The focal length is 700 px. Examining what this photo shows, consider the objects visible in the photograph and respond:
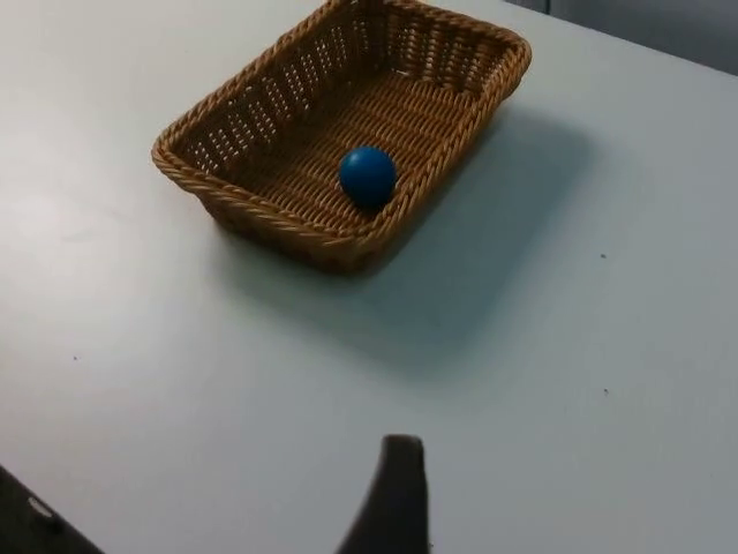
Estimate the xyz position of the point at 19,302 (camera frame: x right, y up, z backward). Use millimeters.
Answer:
(-243, -4, -494)

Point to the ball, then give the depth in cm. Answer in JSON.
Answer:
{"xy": [367, 176], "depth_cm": 53.5}

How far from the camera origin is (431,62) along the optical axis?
655 mm

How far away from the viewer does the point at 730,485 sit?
40.9cm

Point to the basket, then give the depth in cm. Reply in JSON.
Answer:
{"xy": [248, 208], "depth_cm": 48.2}

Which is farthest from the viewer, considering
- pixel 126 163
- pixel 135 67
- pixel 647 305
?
pixel 135 67

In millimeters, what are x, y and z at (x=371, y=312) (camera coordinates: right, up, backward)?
(3, -11, -492)

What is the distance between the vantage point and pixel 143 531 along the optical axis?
0.390 m

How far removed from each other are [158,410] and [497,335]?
22.7cm

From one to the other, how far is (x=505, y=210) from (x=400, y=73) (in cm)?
20.3

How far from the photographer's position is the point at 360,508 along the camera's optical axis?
397mm

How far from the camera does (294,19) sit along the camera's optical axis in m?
0.745

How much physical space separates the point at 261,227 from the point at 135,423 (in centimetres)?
15.6

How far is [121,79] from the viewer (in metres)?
0.669

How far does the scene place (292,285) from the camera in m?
0.507

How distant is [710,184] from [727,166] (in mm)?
31

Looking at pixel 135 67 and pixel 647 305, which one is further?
pixel 135 67

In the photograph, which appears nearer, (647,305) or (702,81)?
(647,305)

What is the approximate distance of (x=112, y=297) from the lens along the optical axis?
49.8 cm
